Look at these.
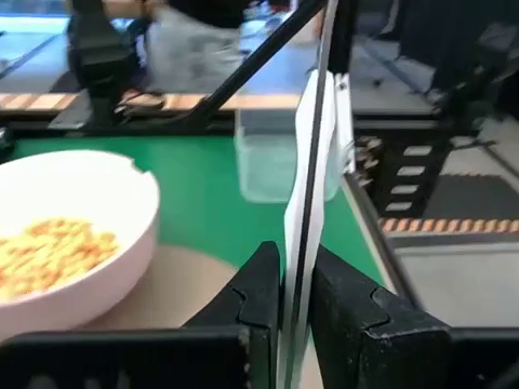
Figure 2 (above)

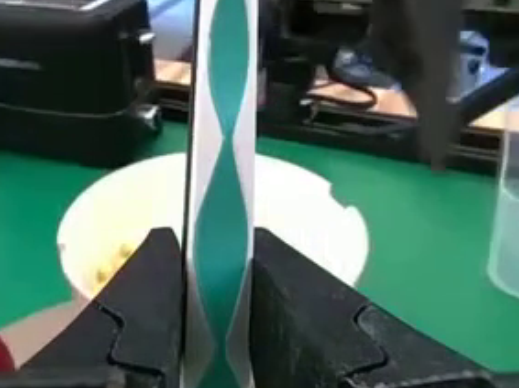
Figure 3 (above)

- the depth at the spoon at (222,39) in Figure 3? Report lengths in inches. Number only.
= 4
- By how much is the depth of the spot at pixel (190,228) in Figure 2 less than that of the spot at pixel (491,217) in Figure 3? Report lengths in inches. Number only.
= 6
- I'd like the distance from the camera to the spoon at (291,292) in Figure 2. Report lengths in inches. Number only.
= 4
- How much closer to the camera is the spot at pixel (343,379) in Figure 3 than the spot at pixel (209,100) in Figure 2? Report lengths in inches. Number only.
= 20
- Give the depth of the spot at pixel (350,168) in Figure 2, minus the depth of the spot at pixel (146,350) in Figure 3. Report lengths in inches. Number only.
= 18
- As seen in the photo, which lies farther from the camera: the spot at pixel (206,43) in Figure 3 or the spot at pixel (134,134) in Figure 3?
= spot at pixel (134,134) in Figure 3
